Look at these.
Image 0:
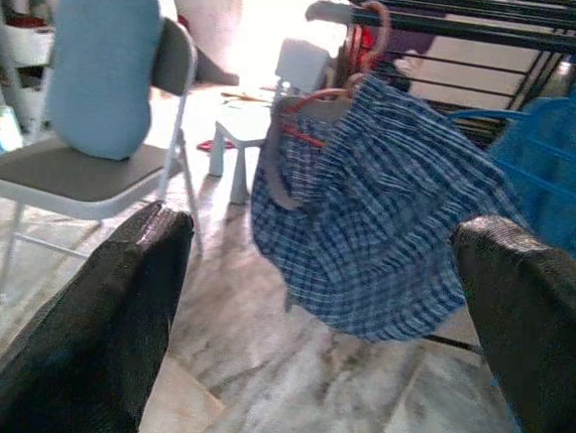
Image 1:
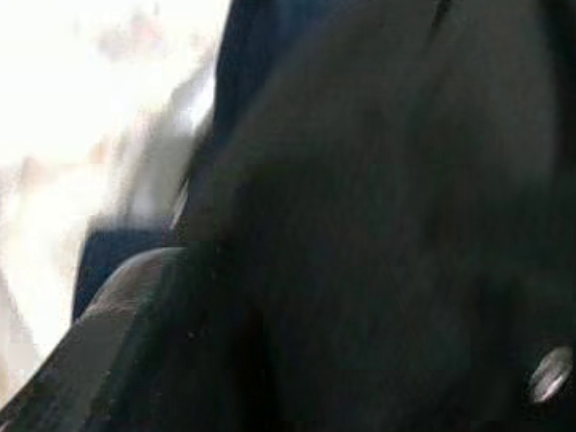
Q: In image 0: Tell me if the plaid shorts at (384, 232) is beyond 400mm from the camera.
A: yep
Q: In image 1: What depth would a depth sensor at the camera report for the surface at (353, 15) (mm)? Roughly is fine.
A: 161
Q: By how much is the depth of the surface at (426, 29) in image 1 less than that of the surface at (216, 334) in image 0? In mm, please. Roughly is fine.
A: 877
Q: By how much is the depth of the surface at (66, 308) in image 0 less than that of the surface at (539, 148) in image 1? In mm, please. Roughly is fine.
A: 95
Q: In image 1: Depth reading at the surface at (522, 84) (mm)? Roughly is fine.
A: 165
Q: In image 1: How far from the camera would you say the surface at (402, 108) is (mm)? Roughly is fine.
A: 148
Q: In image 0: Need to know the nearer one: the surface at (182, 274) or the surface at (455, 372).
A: surface at (182, 274)
